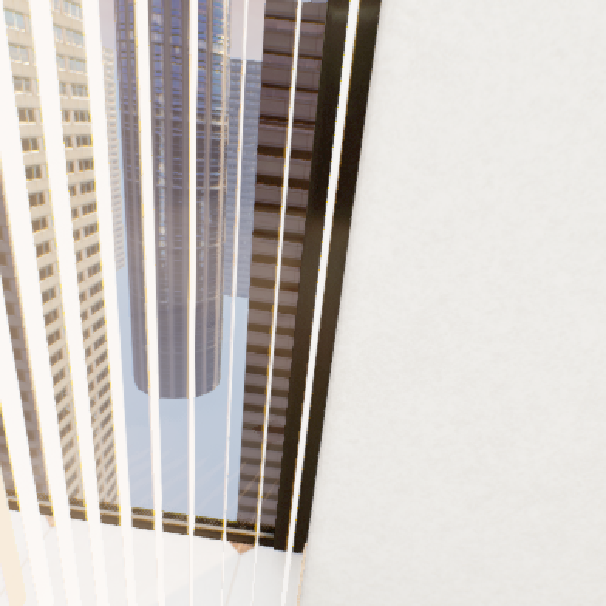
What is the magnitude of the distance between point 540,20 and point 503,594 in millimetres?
1339

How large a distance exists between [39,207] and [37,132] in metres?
9.72

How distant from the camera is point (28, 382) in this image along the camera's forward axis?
7202 centimetres

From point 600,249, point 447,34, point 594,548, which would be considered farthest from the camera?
point 594,548

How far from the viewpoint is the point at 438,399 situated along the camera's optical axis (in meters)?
1.10

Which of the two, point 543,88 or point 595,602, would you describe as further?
point 595,602

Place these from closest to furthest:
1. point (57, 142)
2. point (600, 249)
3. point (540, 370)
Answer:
point (600, 249) < point (540, 370) < point (57, 142)

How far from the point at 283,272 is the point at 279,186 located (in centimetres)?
1001

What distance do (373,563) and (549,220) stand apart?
97cm

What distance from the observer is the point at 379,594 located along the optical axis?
4.32ft

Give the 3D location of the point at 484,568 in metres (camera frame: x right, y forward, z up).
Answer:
(0.49, 1.25, -0.71)

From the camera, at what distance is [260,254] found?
6010 cm

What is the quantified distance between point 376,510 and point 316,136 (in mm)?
998

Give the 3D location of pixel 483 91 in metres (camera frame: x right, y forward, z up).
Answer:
(0.32, 0.90, 0.36)

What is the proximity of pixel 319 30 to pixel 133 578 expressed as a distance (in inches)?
2266

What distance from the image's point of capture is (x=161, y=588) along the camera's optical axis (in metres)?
1.67

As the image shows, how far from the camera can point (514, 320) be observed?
3.36 feet

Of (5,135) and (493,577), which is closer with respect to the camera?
(493,577)

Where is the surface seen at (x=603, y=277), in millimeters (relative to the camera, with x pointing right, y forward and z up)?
(599, 977, 47)

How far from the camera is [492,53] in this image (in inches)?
34.6

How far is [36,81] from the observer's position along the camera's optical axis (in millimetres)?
67874

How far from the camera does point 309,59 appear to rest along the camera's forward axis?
53.0 metres

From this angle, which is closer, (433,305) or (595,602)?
(433,305)
